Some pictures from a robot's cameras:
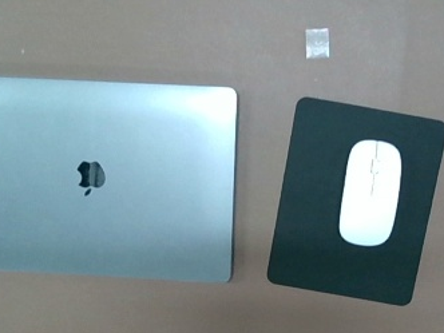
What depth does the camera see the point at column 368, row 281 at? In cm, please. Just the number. 55.3
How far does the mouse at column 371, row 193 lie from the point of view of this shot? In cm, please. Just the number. 54.6
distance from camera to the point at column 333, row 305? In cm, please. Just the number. 56.0
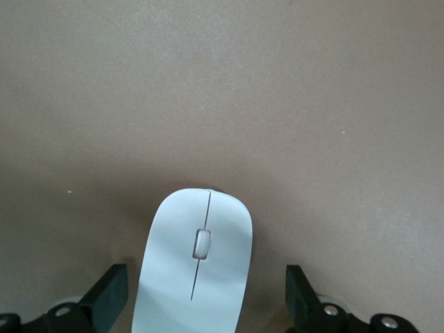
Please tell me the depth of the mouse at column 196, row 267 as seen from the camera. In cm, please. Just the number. 15.3
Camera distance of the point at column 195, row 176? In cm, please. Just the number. 16.0
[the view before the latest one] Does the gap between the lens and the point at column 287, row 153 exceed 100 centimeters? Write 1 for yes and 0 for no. 0
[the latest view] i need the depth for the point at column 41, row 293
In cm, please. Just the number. 16.2
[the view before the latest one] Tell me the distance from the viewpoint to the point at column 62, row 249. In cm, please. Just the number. 59.2
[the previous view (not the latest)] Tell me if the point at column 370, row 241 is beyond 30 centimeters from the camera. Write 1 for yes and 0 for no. 1
